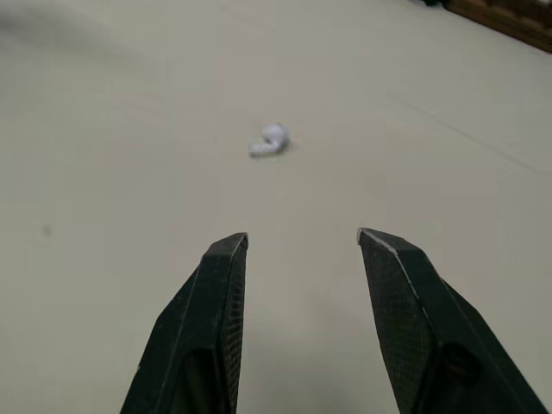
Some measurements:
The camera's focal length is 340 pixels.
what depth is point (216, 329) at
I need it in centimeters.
6.0 centimetres
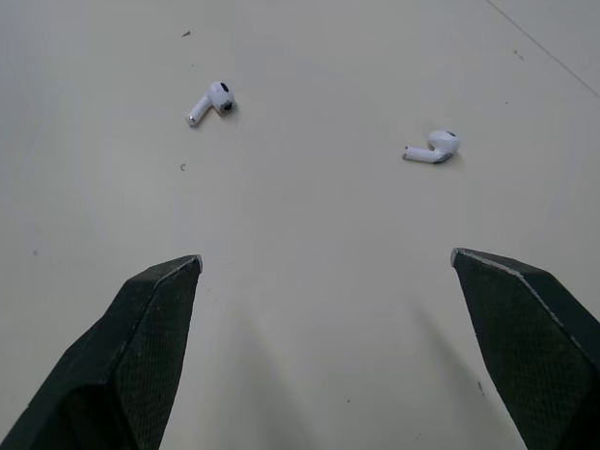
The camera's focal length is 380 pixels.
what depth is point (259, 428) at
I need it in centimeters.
12.7 centimetres
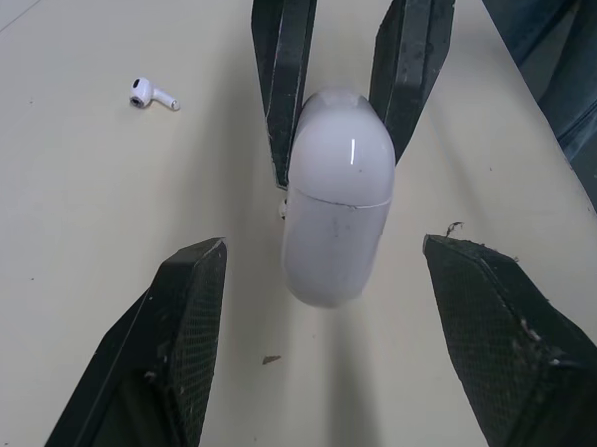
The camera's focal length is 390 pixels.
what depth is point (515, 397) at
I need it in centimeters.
6.3 centimetres
